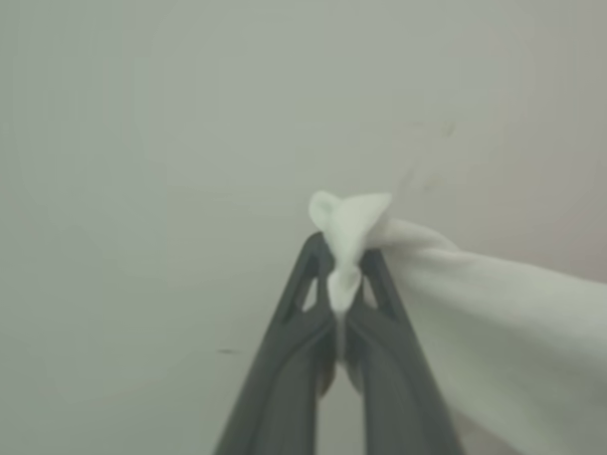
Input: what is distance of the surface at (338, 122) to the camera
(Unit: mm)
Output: 246 mm
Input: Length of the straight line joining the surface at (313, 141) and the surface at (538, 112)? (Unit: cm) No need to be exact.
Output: 11 cm
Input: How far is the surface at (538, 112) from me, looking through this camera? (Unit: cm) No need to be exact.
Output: 23 cm
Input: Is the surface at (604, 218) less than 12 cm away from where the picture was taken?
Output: No
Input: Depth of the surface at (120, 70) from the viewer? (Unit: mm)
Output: 249 mm
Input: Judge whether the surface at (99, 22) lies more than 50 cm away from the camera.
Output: No
